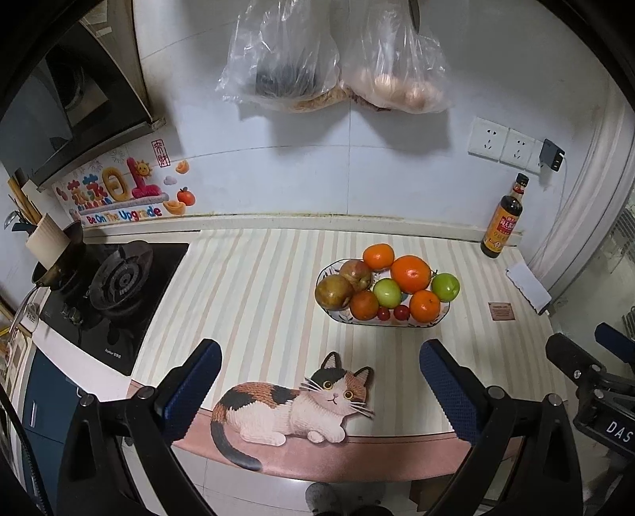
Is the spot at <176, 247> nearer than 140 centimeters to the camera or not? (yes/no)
yes
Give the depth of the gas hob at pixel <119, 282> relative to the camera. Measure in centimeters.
The gas hob at pixel <119, 282> sits about 50.7 centimeters away.
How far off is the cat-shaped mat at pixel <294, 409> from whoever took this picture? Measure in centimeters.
Close to 34.5 centimeters.
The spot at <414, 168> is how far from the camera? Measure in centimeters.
Roughly 46.2 centimeters.
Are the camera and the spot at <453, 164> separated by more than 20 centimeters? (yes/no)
yes
